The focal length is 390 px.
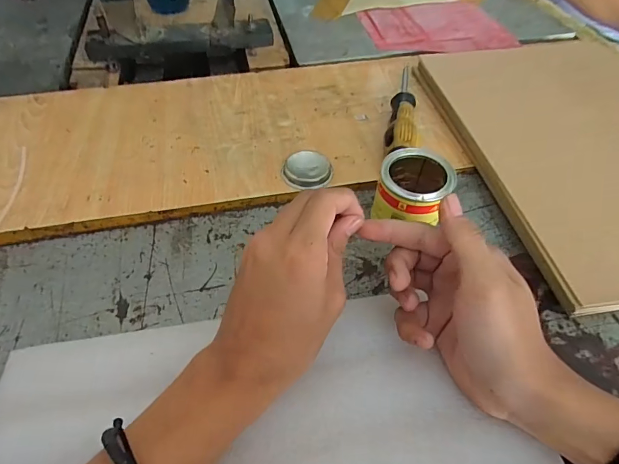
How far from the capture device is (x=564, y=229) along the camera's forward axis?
1.420 feet

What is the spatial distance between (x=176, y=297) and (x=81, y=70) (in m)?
0.372

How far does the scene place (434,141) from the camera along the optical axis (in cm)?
41.5

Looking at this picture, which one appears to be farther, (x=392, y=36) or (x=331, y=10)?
(x=331, y=10)

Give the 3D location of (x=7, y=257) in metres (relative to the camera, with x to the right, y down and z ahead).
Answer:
(-0.257, 0.021, 0.320)

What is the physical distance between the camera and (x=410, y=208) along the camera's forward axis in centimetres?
30.2

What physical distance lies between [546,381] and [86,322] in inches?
11.88

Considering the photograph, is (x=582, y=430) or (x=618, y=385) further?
(x=618, y=385)

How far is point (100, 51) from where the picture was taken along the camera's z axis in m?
0.496

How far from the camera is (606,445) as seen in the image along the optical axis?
204mm

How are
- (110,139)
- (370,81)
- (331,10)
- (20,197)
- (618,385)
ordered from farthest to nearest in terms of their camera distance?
(331,10), (370,81), (110,139), (20,197), (618,385)

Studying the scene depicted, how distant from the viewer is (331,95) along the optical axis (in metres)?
0.469

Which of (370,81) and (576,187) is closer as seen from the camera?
(576,187)

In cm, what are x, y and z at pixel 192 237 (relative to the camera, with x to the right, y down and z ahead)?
(-10.3, 0.5, 33.8)

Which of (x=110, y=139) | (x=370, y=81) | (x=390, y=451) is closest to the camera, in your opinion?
(x=390, y=451)

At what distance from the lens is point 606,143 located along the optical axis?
0.423m

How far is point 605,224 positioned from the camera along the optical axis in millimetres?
400

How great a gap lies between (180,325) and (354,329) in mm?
127

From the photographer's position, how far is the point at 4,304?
292 mm

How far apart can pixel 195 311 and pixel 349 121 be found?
0.878 feet

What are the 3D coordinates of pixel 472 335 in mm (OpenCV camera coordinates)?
(88, 56, 218)

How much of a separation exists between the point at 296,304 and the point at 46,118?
39.2cm
